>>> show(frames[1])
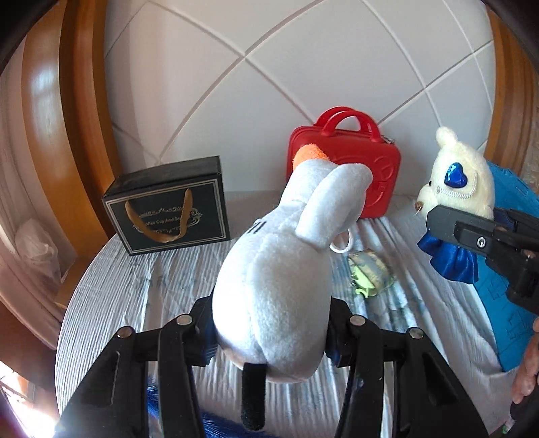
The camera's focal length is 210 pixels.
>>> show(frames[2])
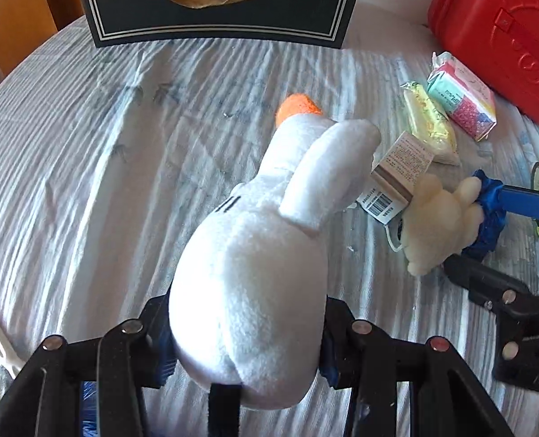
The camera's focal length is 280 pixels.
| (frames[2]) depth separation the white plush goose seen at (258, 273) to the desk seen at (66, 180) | 8.9 cm |
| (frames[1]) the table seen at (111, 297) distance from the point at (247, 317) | 46.8 cm |
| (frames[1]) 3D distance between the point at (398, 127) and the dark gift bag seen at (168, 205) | 71.4 cm |
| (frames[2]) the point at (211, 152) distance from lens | 17.7 cm |
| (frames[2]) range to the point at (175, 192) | 16.2 cm |
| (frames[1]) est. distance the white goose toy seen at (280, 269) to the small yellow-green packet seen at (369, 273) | 34.6 cm |
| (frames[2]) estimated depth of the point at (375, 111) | 21.7 cm |
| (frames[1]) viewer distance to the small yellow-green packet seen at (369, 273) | 34.9 cm |
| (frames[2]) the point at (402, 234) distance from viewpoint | 15.4 cm |
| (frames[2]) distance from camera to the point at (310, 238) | 7.8 cm |
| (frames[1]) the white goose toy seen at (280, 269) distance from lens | 6.7 cm |
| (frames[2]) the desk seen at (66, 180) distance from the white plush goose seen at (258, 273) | 17.0 cm |
